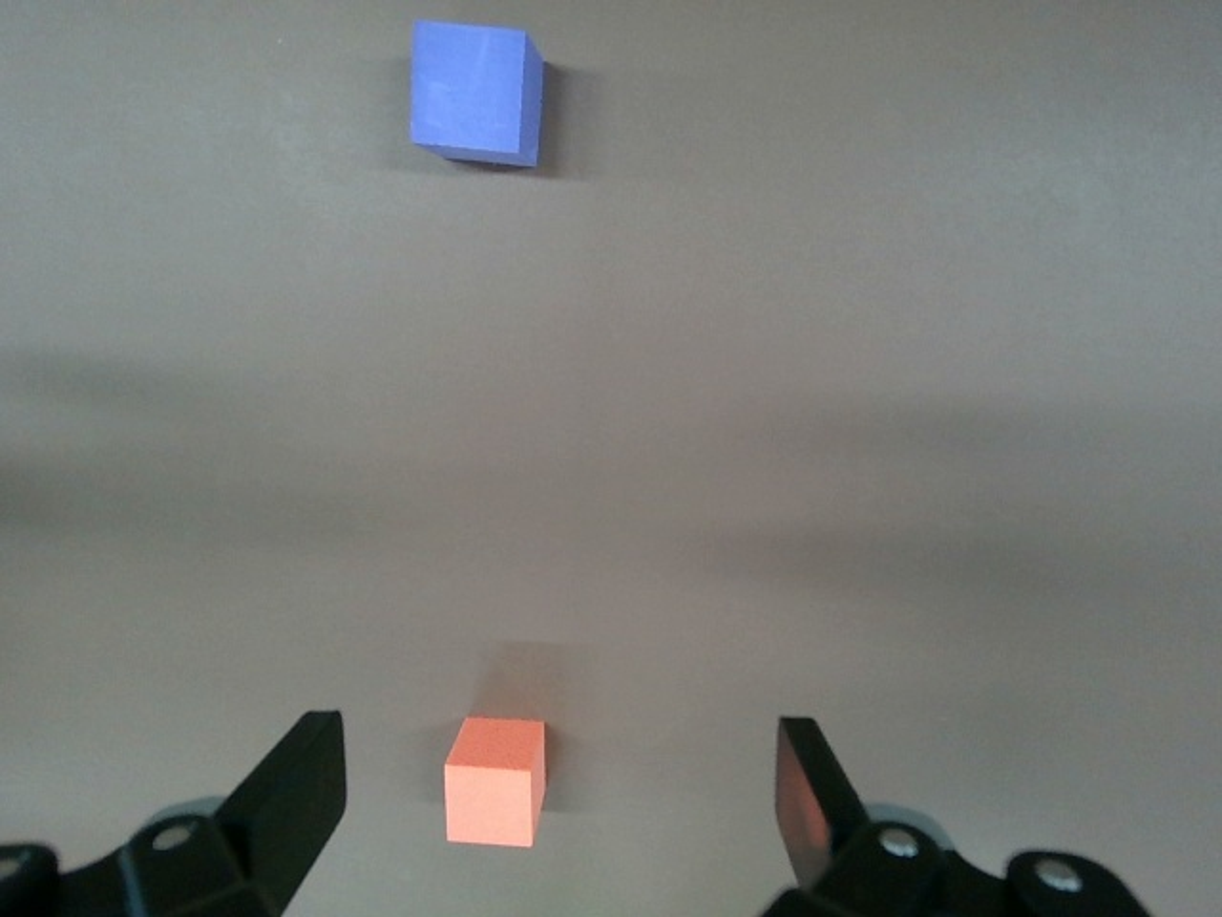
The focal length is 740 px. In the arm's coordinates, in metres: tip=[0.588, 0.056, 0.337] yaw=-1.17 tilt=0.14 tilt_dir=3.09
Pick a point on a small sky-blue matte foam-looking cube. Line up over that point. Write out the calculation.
Small sky-blue matte foam-looking cube: pixel (478, 75)
Where the gripper would land: (625, 429)
Offset right in the picture ≈ -0.073 m
Offset up in the picture ≈ 0.202 m
Picture right, in the arm's axes = (cos(yaw), sin(yaw)) = (cos(-1.17), sin(-1.17)) = (0.390, -0.921)
Picture up, in the arm's axes = (-sin(yaw), cos(yaw)) = (0.921, 0.390)
Move = offset right × picture right + offset up × picture up = -0.073 × (0.390, -0.921) + 0.202 × (0.921, 0.390) = (0.158, 0.146) m
New position = tip + move = (0.588, 0.056) + (0.158, 0.146) = (0.746, 0.202) m
Distance to move = √(0.158² + 0.146²) = 0.215 m
Lined up to begin with (within 0.02 m)? 0.215 ≥ 0.02, so no
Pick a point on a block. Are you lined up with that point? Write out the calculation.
Block: pixel (493, 765)
Where the gripper would land: (625, 429)
Offset right in the picture ≈ -0.091 m
Offset up in the picture ≈ -0.227 m
Picture right, in the arm's axes = (cos(yaw), sin(yaw)) = (cos(-1.17), sin(-1.17)) = (0.390, -0.921)
Picture up, in the arm's axes = (-sin(yaw), cos(yaw)) = (0.921, 0.390)
Move = offset right × picture right + offset up × picture up = -0.091 × (0.390, -0.921) + (-0.227) × (0.921, 0.390) = (-0.245, -0.005) m
New position = tip + move = (0.588, 0.056) + (-0.245, -0.005) = (0.343, 0.051) m
Distance to move = √((-0.245)² + (-0.005)²) = 0.245 m
Lined up (within 0.02 m)? 0.245 ≥ 0.02, so no
